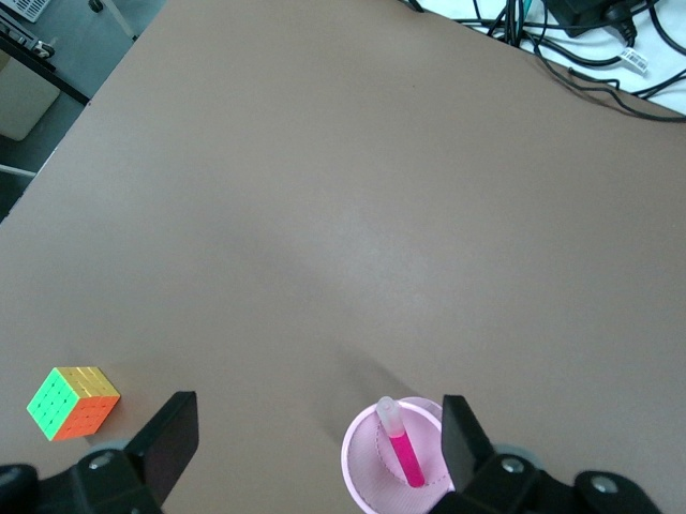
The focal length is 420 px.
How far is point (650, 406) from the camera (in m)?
0.35
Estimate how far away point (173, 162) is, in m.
0.58
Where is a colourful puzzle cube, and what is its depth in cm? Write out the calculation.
Pixel: (74, 403)
Endpoints: (43, 382), (101, 423)
Span in pixels = sqrt((101 - 43)^2 + (423 - 382)^2) = 71 px
True span ≈ 8.3 cm
Distance from the camera = focal length * true span / span in pixels = 420 * 8.3 / 71 = 49.1 cm
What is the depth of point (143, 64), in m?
0.65
